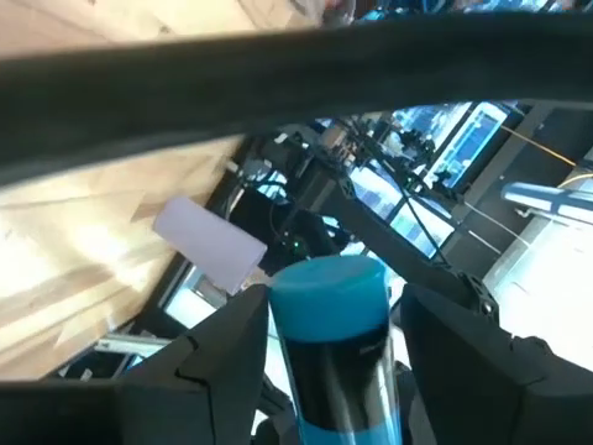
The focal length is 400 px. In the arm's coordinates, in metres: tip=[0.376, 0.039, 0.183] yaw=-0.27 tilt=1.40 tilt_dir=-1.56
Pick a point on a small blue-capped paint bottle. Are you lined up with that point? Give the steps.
Small blue-capped paint bottle: pixel (328, 296)
Going straight down, the gripper lands at: (312, 275)
Offset right in the image: about 0.000 m
Offset up in the image: about 0.016 m (as if seen from straight overhead; perspective puts the point's pixel below the landing spot)
Image right, in the arm's axes = (cos(yaw), sin(yaw)) = (cos(-0.27), sin(-0.27)) = (0.964, -0.267)
Image up, in the arm's axes = (-sin(yaw), cos(yaw)) = (0.267, 0.964)
Move = offset right * image right + offset up * image up = 0.000 * (0.964, -0.267) + 0.016 * (0.267, 0.964) = (0.004, 0.015) m
Target = tip + move = (0.376, 0.039) + (0.004, 0.015) = (0.380, 0.054) m
Length of the move = sqrt(0.004^2 + 0.015^2) = 0.016 m
Lined up (within 0.02 m)? 0.016 < 0.02, so yes
